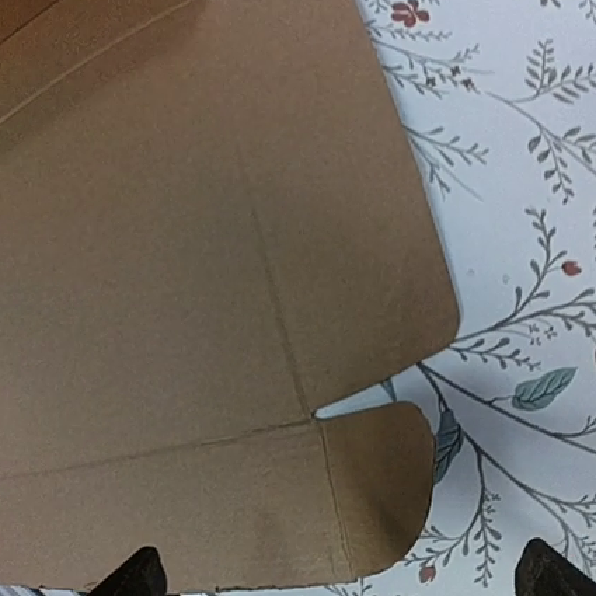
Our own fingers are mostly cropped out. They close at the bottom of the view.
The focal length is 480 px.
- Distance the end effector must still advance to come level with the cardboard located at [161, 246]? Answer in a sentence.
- The remaining forward travel before the fingers are even with the cardboard located at [161, 246] is 109 millimeters.
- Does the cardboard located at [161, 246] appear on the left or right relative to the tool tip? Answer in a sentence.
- To reach the cardboard located at [161, 246], the hand has to go left.
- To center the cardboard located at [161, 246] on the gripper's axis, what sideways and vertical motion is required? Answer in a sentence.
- To line the gripper up with the cardboard located at [161, 246] in its own frame, it should move 67 millimeters to the left and 42 millimeters up.
